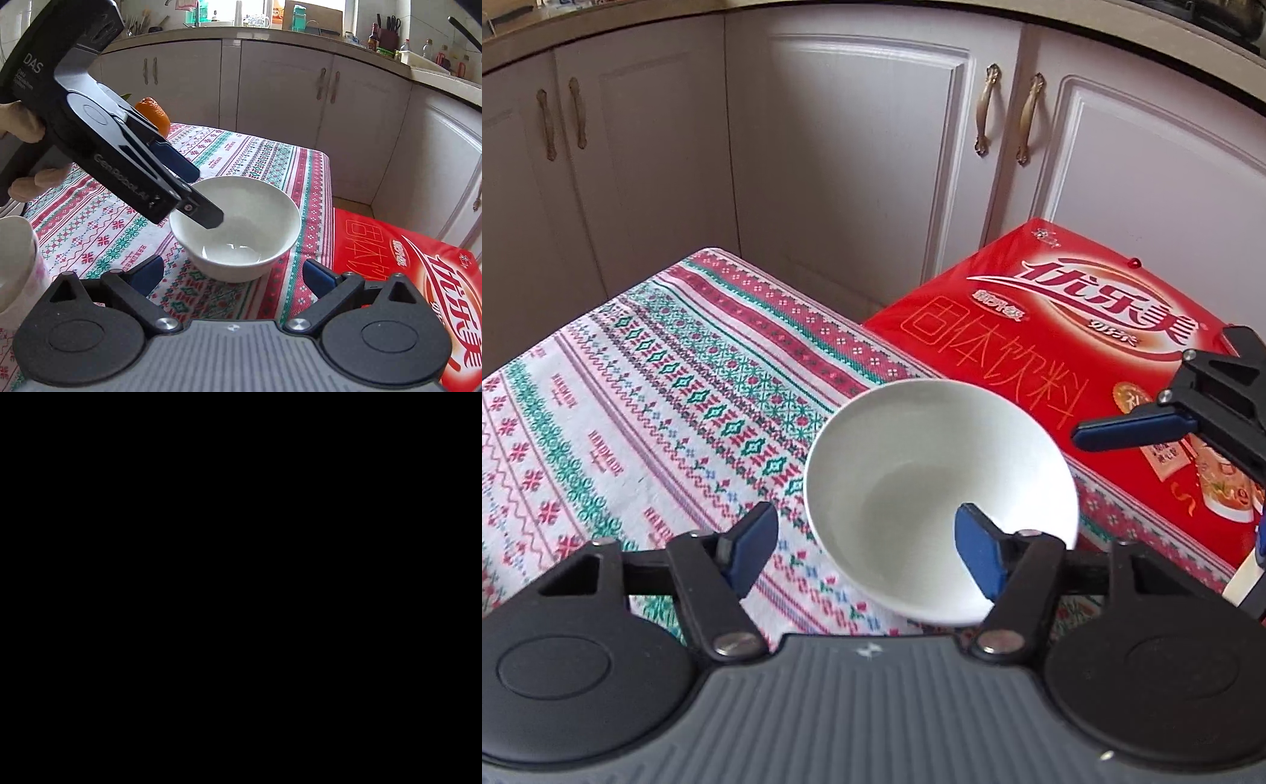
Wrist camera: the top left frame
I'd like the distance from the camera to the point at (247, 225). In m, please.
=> Looks like 0.220 m.
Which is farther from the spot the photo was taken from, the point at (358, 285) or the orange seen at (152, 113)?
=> My answer is the orange seen at (152, 113).
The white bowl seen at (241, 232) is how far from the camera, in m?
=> I'd say 0.220 m.
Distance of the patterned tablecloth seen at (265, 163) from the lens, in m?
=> It's about 0.374 m away.
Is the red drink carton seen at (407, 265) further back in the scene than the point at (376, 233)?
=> No.
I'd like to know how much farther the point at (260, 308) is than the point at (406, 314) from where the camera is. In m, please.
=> The point at (260, 308) sits 0.128 m further back.
